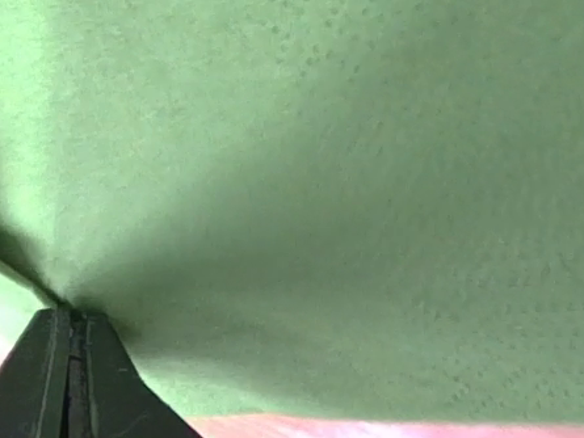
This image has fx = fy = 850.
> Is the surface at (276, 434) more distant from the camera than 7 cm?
Yes
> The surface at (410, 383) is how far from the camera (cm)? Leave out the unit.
13.4
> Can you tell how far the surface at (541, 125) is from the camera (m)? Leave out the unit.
0.103
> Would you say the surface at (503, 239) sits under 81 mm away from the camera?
No
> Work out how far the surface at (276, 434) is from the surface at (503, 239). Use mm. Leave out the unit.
62
